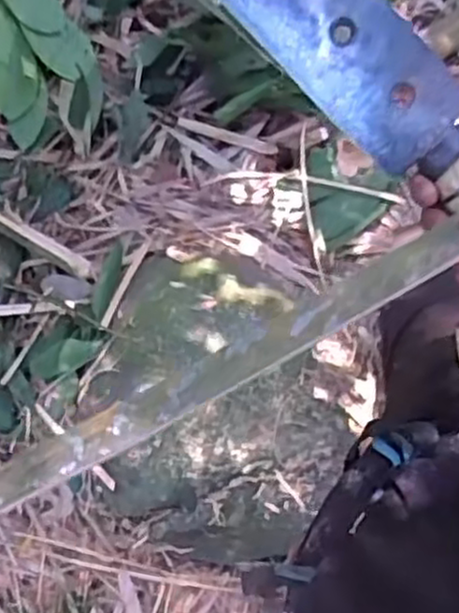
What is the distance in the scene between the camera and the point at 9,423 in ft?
4.25

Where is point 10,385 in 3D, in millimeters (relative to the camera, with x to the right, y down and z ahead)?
(-385, 143, 1293)

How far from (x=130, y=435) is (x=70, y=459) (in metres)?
0.04

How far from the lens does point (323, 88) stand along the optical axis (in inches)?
19.21

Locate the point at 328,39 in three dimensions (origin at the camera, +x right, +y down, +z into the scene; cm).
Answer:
(6.0, -15.6, 48.7)

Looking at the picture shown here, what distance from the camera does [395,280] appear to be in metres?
0.45

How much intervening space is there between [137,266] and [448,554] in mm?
1125

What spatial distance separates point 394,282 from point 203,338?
75.1 centimetres

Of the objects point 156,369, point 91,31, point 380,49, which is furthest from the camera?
point 91,31

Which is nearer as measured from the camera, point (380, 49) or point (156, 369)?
point (380, 49)

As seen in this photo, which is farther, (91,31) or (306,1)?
(91,31)

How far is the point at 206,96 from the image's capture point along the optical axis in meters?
1.49

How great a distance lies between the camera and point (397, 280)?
0.45m

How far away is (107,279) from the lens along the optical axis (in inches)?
54.62

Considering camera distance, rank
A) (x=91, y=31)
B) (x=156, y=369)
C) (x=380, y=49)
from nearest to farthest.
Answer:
(x=380, y=49), (x=156, y=369), (x=91, y=31)

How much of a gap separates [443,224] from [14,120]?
3.979 ft

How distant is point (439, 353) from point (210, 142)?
852 mm

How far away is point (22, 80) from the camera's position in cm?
146.5

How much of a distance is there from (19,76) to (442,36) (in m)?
0.76

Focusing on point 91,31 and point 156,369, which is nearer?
point 156,369

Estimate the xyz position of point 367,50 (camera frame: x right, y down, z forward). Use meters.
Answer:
(0.083, -0.148, 0.480)

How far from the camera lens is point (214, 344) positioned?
117.9cm

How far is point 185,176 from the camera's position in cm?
141.9
